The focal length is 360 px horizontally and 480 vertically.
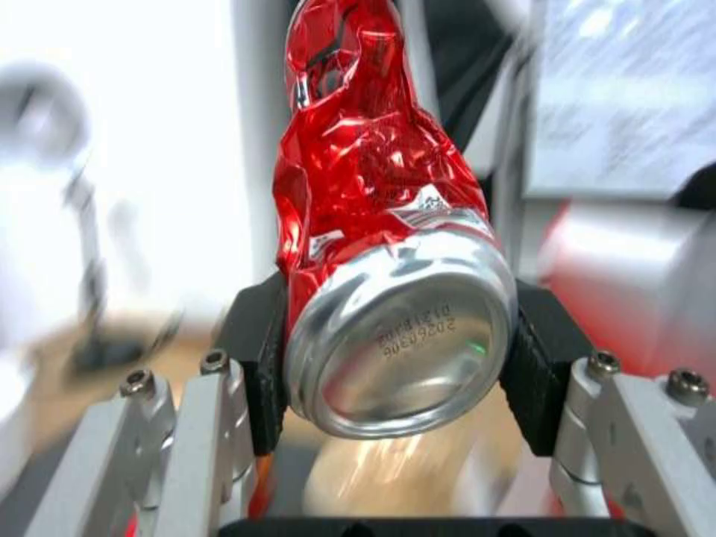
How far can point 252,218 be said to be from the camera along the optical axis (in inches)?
31.12

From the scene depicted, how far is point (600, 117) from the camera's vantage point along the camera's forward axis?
2048mm

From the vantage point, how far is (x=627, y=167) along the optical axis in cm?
212.3

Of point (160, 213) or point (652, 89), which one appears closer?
point (160, 213)

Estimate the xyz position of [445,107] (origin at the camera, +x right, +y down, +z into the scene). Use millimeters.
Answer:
(271, -388, 1149)

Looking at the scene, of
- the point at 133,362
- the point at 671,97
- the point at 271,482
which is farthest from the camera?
the point at 671,97

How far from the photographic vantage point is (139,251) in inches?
37.20

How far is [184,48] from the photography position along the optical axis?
0.766m

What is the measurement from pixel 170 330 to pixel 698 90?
103.97 inches

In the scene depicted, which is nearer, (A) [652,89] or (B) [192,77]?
(B) [192,77]

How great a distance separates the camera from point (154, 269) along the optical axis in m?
0.924

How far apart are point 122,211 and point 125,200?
0.093 feet

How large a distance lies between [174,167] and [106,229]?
0.286m

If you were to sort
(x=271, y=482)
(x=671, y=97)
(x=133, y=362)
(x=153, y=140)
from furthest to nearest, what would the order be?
(x=671, y=97), (x=153, y=140), (x=133, y=362), (x=271, y=482)

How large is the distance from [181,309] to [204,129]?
32.3 centimetres

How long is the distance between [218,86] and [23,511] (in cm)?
61.3

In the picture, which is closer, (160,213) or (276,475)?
(276,475)

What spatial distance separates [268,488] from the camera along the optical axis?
1.425ft

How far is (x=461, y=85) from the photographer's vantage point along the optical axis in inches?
45.07

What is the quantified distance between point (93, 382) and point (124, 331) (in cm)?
15.2

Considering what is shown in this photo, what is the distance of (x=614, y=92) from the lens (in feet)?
6.545

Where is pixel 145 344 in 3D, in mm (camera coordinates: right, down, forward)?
(-437, 113, 734)

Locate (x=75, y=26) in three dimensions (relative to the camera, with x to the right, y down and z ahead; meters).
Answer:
(-0.660, -0.426, 0.834)
